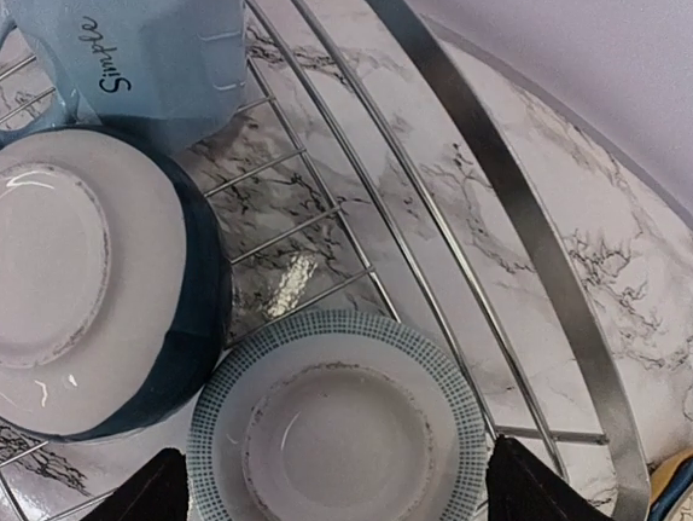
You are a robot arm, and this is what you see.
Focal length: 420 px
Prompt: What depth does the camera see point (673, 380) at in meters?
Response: Roughly 0.234 meters.

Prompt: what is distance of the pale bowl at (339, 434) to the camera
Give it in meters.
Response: Roughly 0.097 meters.

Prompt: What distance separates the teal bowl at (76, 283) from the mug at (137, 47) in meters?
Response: Roughly 0.066 meters.

